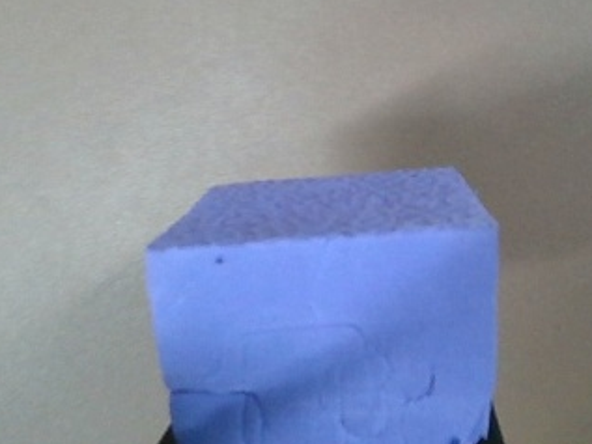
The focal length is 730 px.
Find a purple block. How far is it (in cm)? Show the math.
Position in the image: (324, 306)
Edges: (169, 385), (495, 359)
Size in the image = sqrt((495 - 169)**2 + (385 - 359)**2) = 327 px
True size ~ 5.6 cm
Depth = focal length * true size / size in the image = 730 * 5.6 / 327 = 12.5 cm
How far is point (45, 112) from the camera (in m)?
0.256
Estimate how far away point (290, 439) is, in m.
0.125
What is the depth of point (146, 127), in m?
0.257
